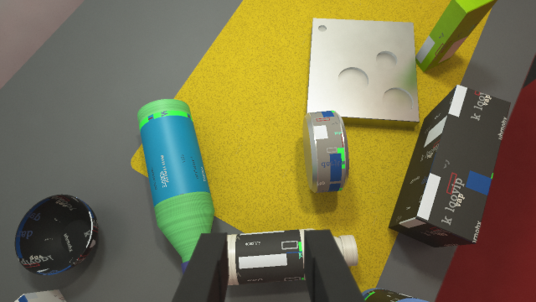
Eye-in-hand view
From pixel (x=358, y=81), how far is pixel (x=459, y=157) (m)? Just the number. 0.151
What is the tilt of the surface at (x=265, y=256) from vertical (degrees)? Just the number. 90
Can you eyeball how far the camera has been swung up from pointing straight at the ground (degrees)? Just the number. 19
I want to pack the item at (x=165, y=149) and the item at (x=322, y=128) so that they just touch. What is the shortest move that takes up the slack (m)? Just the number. 0.104
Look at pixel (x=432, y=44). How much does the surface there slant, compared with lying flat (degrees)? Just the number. 90
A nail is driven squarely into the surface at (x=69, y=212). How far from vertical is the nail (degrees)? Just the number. 48
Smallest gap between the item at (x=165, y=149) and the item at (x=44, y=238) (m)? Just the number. 0.063
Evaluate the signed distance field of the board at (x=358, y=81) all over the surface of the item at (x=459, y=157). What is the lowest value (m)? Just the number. 0.008
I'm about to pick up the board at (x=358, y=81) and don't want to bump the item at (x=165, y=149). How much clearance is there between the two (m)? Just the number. 0.131
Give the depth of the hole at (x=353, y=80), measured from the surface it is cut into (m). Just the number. 0.004
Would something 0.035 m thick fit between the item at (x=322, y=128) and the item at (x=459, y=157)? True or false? true
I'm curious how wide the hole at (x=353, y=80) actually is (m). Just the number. 0.037
